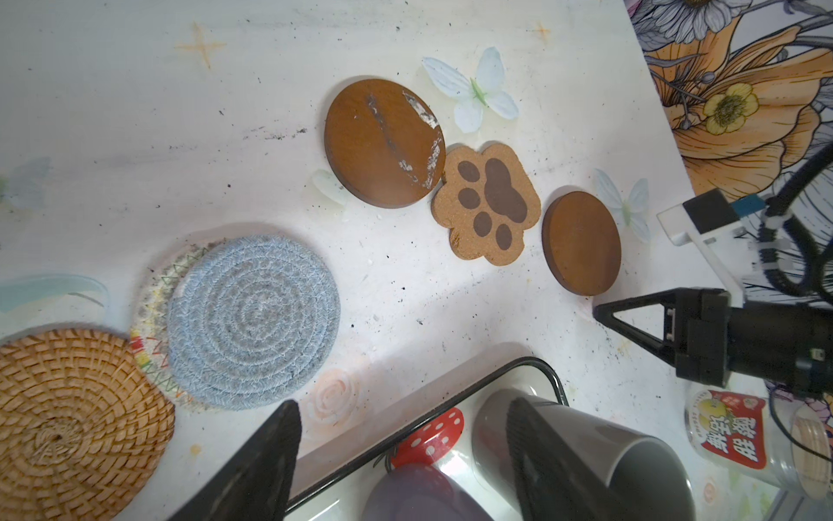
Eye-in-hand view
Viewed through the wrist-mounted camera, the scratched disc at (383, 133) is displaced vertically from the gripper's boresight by 2.3 inches up.
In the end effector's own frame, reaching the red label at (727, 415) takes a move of 14.2 inches to the right, 8.3 inches down and 5.9 inches forward.
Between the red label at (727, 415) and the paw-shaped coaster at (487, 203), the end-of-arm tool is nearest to the paw-shaped coaster.
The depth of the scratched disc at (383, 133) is 10.1 inches.
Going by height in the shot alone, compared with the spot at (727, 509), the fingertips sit higher.
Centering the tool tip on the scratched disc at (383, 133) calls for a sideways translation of 0.7 inches to the left.
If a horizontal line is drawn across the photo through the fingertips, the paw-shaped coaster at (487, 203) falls above it.
